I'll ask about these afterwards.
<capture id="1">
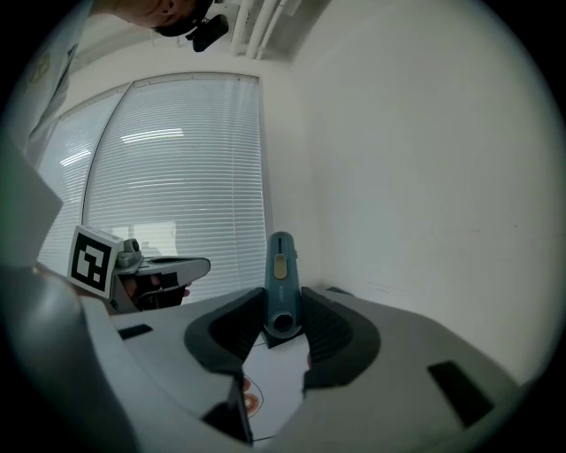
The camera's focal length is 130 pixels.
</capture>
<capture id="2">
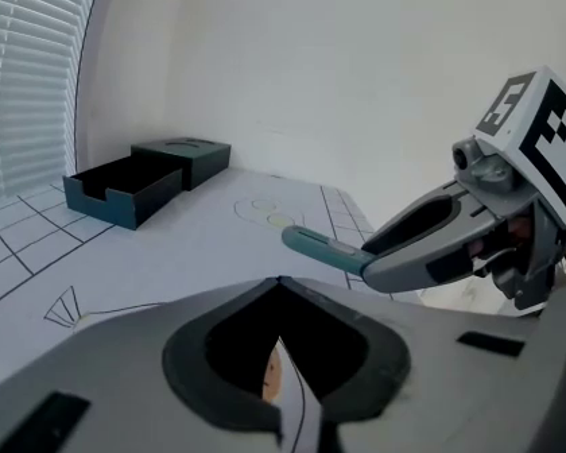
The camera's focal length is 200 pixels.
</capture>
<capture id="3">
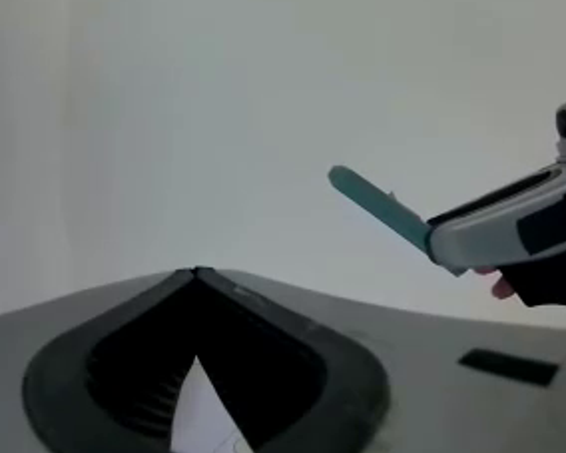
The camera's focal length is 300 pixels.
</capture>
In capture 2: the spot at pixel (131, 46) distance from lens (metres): 0.29
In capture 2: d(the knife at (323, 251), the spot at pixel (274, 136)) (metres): 0.45
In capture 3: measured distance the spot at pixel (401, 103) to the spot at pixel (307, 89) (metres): 0.20
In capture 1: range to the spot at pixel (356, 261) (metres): 0.49
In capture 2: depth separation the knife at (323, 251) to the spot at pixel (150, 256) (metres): 0.03
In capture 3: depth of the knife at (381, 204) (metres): 0.19
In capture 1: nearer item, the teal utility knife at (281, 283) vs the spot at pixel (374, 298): teal utility knife at (281, 283)
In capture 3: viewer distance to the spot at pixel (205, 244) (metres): 0.60
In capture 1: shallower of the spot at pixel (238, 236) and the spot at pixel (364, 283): spot at pixel (364, 283)
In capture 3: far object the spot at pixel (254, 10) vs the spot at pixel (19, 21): spot at pixel (254, 10)
